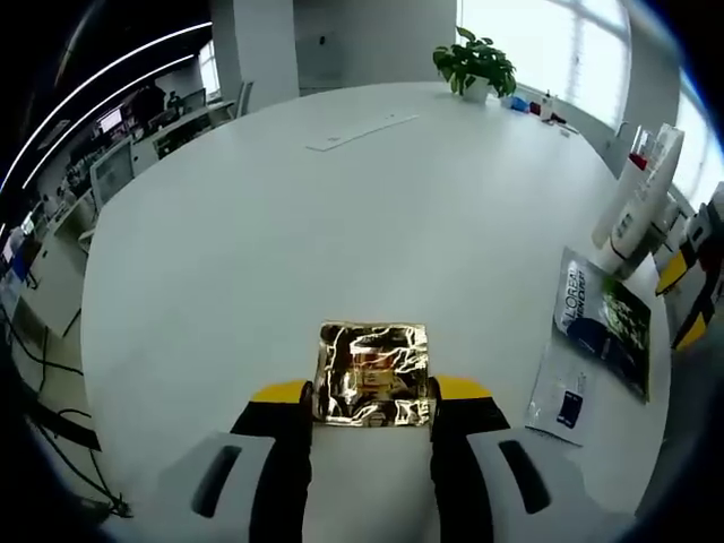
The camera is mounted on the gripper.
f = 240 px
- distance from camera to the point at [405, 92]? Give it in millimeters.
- Around 769 millimeters.
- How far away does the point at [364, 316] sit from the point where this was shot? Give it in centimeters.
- Around 15.0 centimeters.
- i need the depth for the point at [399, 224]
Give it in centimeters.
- Around 20.6 centimeters.
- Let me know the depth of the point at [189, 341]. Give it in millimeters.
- Around 135 millimeters.
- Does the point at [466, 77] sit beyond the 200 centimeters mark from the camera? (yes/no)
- No.
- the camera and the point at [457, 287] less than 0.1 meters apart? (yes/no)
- No.
